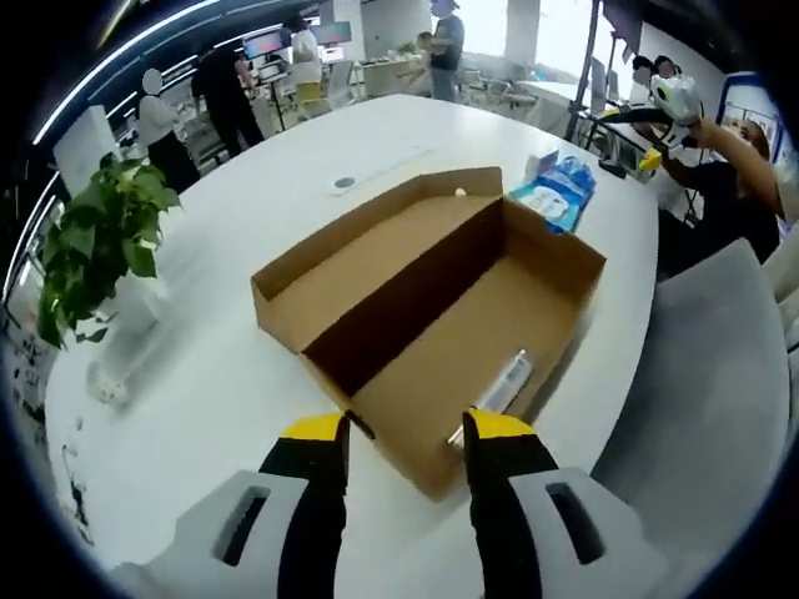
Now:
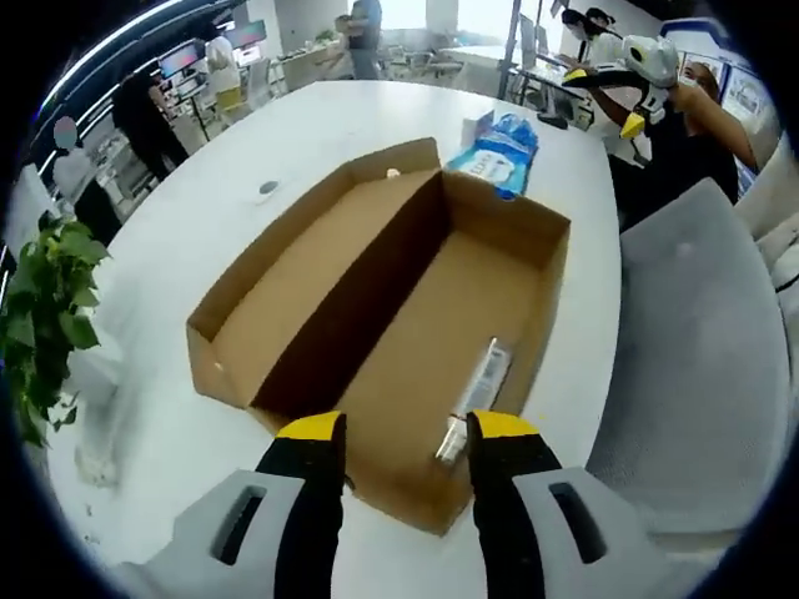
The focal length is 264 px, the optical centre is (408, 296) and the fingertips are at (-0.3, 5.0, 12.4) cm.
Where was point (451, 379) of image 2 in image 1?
[477, 377]
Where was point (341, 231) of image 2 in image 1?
[408, 233]
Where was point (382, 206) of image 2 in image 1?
[445, 220]
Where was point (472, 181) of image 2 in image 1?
[528, 213]
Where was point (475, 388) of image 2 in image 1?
[497, 388]
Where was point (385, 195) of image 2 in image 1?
[449, 210]
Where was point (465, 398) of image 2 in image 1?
[487, 395]
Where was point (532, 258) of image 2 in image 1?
[569, 288]
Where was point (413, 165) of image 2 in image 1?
[479, 189]
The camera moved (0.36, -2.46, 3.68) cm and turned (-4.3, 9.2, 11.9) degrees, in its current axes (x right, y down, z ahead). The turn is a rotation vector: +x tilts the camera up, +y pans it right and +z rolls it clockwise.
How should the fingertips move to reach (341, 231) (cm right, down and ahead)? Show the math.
Match in image 1: (408, 233)
Lens distortion: too large to triangulate
Depth ~ 25.8 cm
Right of the camera ~ -6.8 cm
Down from the camera ~ -6.7 cm
Offset = (right, down, depth) - fingertips = (-6.8, -6.7, 25.8) - (-0.3, 5.0, 12.4) = (-6.5, -11.7, 13.4) cm
Between the fingers? no
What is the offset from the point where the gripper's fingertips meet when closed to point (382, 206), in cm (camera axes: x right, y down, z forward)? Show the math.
Match in image 1: (445, 220)
Lens distortion: too large to triangulate
Depth ~ 25.2 cm
Right of the camera ~ -2.6 cm
Down from the camera ~ -9.0 cm
Offset = (right, down, depth) - fingertips = (-2.6, -9.0, 25.2) - (-0.3, 5.0, 12.4) = (-2.3, -14.0, 12.8) cm
Between the fingers? no
